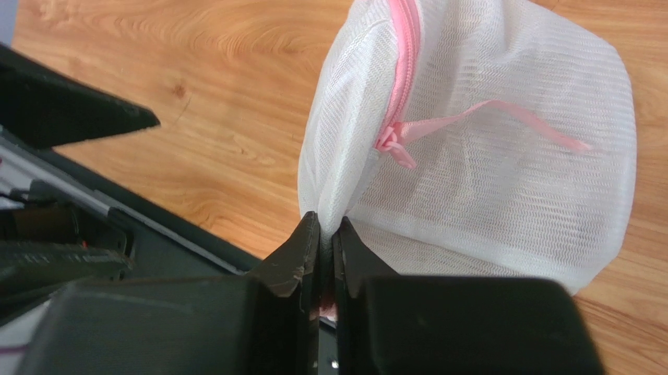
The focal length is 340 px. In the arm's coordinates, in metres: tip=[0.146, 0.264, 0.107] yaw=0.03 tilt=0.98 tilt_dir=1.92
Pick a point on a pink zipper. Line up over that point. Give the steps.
Pink zipper: at (400, 133)
Going straight down, the gripper lands at: (368, 218)
Offset right in the picture ≈ 0.033 m
Offset up in the picture ≈ 0.037 m
Picture right, in the arm's axes = (cos(yaw), sin(yaw)) = (cos(0.03), sin(0.03)) = (1.000, 0.030)
Picture up, in the arm's axes = (-sin(yaw), cos(yaw)) = (-0.030, 1.000)
Move = offset right * picture right + offset up * picture up = 0.033 * (1.000, 0.030) + 0.037 * (-0.030, 1.000) = (0.032, 0.038) m
Goal = tip + move = (0.146, 0.264) + (0.032, 0.038) = (0.178, 0.302) m
Length of the move = sqrt(0.032^2 + 0.038^2) = 0.050 m
Lined up to begin with (within 0.02 m)? 0.050 >= 0.02, so no
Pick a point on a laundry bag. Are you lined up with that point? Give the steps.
Laundry bag: at (469, 146)
Going straight down, the gripper lands at: (368, 218)
Offset right in the picture ≈ 0.055 m
Offset up in the picture ≈ 0.039 m
Picture right, in the arm's axes = (cos(yaw), sin(yaw)) = (cos(0.03), sin(0.03)) = (1.000, 0.030)
Picture up, in the arm's axes = (-sin(yaw), cos(yaw)) = (-0.030, 1.000)
Move = offset right * picture right + offset up * picture up = 0.055 * (1.000, 0.030) + 0.039 * (-0.030, 1.000) = (0.054, 0.041) m
Goal = tip + move = (0.146, 0.264) + (0.054, 0.041) = (0.200, 0.305) m
Length of the move = sqrt(0.054^2 + 0.041^2) = 0.068 m
Lined up (within 0.02 m)? 0.068 >= 0.02, so no
